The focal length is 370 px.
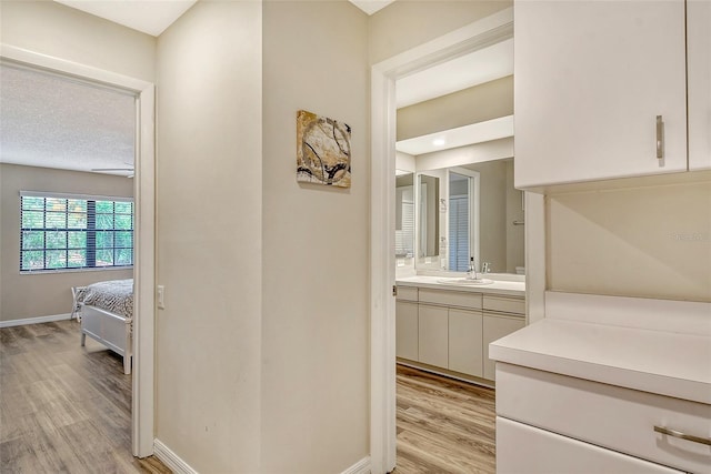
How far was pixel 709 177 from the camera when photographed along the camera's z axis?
113 cm

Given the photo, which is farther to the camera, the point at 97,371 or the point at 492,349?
the point at 97,371

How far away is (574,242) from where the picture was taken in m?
1.44

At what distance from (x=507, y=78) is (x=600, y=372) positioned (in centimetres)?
272

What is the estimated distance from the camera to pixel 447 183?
3990mm

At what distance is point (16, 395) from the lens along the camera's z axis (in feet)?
10.3

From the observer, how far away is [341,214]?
1.87 metres

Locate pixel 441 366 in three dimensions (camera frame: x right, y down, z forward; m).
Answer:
(0.77, 1.17, 3.36)

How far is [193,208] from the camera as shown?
75.0 inches

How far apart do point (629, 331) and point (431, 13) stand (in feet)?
5.24

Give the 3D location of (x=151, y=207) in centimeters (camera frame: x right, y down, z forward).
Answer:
(-119, -18, 219)

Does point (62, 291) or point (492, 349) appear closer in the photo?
point (492, 349)

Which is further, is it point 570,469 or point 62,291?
point 62,291

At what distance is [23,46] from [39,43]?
0.07 m

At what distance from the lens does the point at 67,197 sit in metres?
6.30

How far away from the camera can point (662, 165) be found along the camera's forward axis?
3.40 feet

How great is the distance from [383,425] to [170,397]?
1.18 m

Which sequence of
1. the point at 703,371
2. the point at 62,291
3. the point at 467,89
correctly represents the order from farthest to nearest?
the point at 62,291 → the point at 467,89 → the point at 703,371

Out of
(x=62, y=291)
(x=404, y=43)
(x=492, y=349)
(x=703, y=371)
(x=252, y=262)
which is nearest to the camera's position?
(x=703, y=371)

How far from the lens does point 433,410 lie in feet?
9.00

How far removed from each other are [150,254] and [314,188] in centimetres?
114

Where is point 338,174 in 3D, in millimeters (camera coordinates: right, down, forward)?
(-84, -304, 1827)

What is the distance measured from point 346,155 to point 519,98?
85 centimetres
